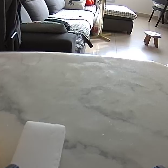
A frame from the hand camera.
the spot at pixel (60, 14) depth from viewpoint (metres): 2.50
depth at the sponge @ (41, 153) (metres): 0.24
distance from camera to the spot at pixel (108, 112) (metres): 0.35
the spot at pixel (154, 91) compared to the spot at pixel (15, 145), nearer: spot at pixel (15, 145)
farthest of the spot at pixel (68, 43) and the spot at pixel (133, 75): spot at pixel (68, 43)
